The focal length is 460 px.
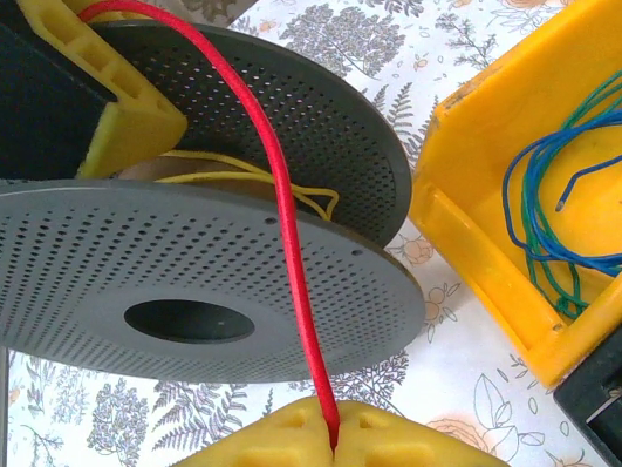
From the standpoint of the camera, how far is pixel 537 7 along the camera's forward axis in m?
0.322

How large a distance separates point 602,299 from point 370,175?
0.101 metres

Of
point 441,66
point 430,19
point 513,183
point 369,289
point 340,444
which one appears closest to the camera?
point 340,444

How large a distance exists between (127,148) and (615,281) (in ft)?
0.547

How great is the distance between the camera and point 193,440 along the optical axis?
0.951 feet

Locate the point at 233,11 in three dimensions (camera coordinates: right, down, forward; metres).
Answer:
(-0.099, -0.286, 0.600)

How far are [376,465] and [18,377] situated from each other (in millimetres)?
453

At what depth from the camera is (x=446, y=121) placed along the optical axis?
0.215 metres

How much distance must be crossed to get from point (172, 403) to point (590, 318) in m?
0.264

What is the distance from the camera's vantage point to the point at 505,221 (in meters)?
0.250

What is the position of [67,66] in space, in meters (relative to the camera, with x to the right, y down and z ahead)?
(-0.064, -0.044, 0.123)

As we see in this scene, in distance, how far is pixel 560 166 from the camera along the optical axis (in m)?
0.248

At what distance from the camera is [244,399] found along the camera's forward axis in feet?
0.939

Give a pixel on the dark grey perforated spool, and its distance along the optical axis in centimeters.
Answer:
(196,278), 14.1 centimeters

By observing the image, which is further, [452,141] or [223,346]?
[452,141]

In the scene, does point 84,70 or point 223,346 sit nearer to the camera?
point 84,70

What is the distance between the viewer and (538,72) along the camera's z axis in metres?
0.216

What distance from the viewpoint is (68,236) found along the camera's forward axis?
0.120 m
